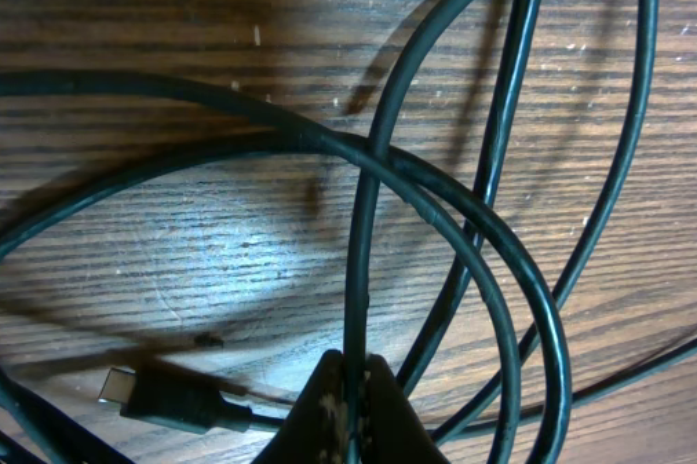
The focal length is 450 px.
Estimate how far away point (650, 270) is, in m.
0.14
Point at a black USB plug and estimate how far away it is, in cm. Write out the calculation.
Location: (168, 397)
Edges: (107, 381), (253, 416)
Size in pixels = √((253 − 107)² + (416 − 381)²) = 150 px
True size ≈ 4.1 cm
Distance from the camera = focal length × true size / size in pixels = 450 × 4.1 / 150 = 12.3 cm
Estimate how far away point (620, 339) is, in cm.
15.9
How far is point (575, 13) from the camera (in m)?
0.09
